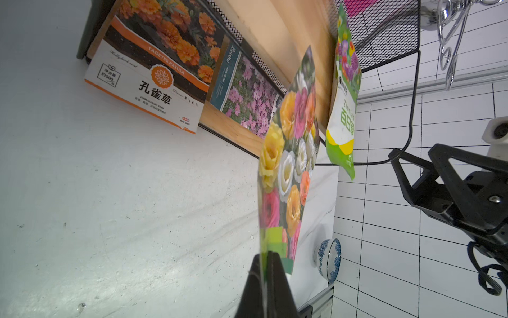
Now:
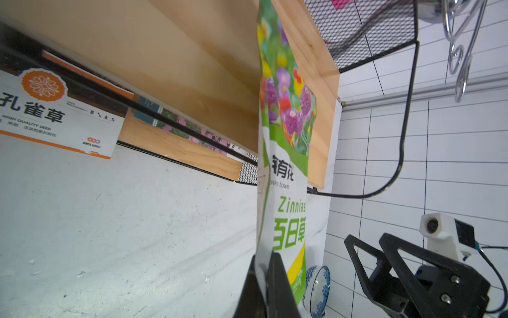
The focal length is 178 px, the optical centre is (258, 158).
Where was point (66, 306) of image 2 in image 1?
[170, 239]
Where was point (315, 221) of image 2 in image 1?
[325, 203]
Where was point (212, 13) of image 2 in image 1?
[310, 31]
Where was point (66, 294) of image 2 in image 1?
[170, 230]
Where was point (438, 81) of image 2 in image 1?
[429, 78]
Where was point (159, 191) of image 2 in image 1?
[222, 161]
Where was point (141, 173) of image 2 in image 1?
[212, 146]
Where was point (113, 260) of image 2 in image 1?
[196, 210]
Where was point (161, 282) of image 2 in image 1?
[223, 233]
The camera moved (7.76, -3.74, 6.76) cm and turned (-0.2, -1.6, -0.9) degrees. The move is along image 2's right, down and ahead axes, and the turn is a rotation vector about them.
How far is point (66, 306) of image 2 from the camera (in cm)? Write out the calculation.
In image 1: (170, 239)
Lens distortion: small, but non-square pixels can throw off triangulation
Depth ≈ 17.5 cm
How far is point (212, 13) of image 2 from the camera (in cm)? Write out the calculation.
In image 1: (310, 31)
Lens distortion: small, but non-square pixels can throw off triangulation
Depth ≈ 9.3 cm
